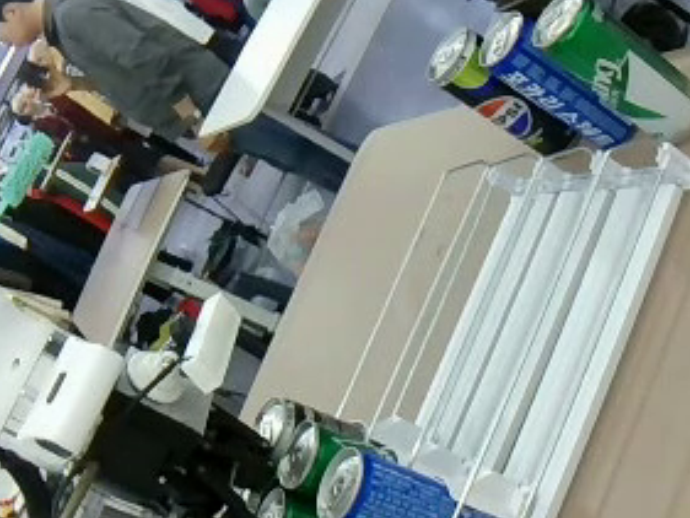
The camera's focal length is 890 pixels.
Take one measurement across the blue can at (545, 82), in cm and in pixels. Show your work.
True size: about 13.7 cm
Edge pixels: (488, 28), (613, 146)
Size in pixels = sqrt((613 - 488)^2 + (146 - 28)^2) = 172 px
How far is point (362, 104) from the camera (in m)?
3.958
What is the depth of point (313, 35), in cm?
199.3
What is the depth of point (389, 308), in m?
0.931
